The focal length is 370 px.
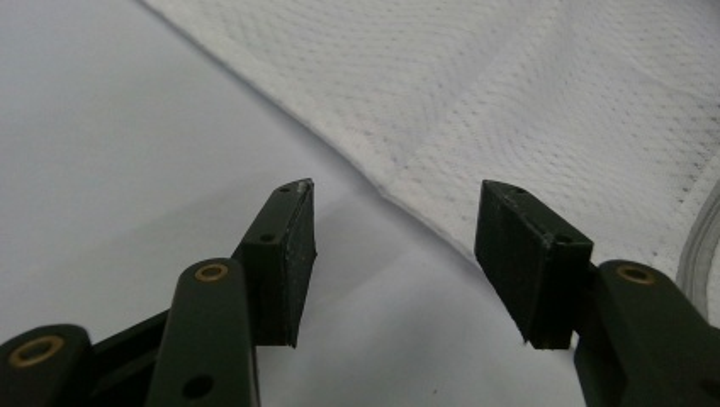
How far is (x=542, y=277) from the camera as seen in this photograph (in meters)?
0.072

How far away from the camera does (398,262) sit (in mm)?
132

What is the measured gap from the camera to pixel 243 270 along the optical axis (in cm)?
7.2

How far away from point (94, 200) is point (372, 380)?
10.5 centimetres

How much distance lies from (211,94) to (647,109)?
222 mm

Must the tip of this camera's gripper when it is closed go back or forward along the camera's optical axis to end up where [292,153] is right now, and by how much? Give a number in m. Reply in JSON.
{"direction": "forward", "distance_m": 0.028}

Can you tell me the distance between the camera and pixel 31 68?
0.129 m

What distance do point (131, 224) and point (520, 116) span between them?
6.64 inches

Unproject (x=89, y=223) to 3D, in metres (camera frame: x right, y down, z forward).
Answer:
(-0.085, 0.006, 0.115)

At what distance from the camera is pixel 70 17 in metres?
0.139

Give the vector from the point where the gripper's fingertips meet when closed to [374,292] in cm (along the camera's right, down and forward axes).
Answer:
(-0.5, 2.4, 1.2)

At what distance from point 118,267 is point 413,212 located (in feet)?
0.328

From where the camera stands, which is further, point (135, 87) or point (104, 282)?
point (135, 87)

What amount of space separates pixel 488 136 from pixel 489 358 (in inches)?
3.72

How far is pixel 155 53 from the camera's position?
0.142 m

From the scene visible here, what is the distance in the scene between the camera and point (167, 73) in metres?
0.140

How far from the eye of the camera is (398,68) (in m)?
0.167

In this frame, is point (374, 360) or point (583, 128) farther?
point (583, 128)

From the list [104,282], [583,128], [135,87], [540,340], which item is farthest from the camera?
[583,128]

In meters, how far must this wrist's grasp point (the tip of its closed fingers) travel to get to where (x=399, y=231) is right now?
0.025

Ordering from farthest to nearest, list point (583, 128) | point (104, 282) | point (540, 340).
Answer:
point (583, 128)
point (104, 282)
point (540, 340)

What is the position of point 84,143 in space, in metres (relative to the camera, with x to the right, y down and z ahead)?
(-0.093, -0.020, 0.123)

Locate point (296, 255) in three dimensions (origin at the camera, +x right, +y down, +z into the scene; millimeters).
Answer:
(-14, 12, 84)

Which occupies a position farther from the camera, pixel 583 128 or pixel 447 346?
pixel 583 128

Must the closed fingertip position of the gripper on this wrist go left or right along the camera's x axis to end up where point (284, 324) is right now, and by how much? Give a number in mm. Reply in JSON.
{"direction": "left", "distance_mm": 26}

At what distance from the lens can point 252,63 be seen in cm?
15.3

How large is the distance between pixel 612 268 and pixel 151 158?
135mm
